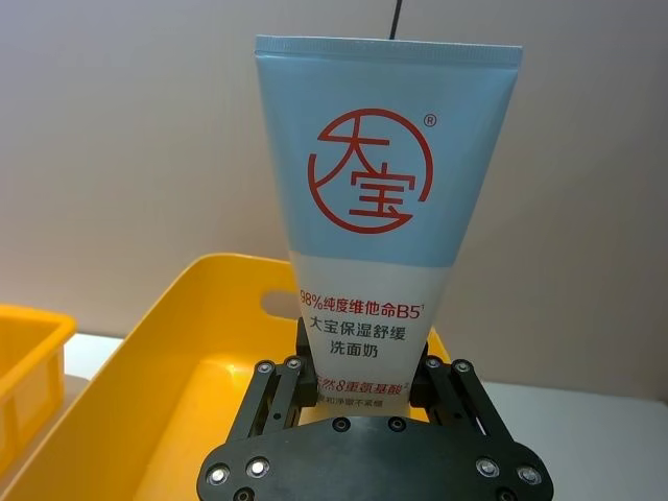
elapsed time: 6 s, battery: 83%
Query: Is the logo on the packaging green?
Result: No, the logo is red.
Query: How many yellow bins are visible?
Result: Two yellow bins.
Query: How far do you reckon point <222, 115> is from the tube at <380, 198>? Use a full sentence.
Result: The distance from point <222, 115> to the tube at <380, 198> is 28.0 cm.
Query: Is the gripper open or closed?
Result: The gripper is closed around a tube of face wash.
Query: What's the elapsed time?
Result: 6 s
